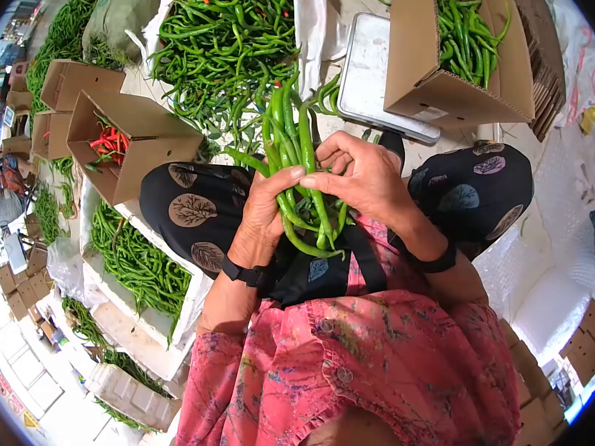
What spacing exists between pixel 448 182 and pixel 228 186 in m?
0.360

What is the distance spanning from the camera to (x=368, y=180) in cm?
22.3

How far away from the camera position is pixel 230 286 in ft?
1.036

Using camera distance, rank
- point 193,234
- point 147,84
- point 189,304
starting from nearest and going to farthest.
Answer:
point 193,234 → point 189,304 → point 147,84

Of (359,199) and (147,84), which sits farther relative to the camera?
(147,84)

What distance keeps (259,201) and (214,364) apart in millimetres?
214

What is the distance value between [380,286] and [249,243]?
193 millimetres

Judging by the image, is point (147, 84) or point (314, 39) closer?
point (314, 39)

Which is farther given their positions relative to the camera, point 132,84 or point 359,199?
point 132,84

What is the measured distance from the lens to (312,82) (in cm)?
54.0

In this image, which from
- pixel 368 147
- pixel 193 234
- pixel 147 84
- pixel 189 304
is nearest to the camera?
pixel 368 147

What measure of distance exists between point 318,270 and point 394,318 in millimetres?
152

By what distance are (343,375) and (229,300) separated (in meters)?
0.213

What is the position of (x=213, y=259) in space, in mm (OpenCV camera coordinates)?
(-132, 58, 340)

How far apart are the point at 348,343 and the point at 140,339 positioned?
129.1 cm

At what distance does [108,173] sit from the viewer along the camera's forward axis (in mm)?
498

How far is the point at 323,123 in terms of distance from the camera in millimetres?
610

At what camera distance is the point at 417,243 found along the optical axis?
8.94 inches

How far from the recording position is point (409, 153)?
59.8 centimetres

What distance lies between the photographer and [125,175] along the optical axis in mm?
405

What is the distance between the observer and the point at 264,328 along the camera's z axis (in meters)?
0.277

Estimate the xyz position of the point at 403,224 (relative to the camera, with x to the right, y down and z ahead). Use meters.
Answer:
(0.109, 0.002, 0.219)

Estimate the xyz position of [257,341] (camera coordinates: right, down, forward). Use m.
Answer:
(-0.046, 0.141, 0.243)
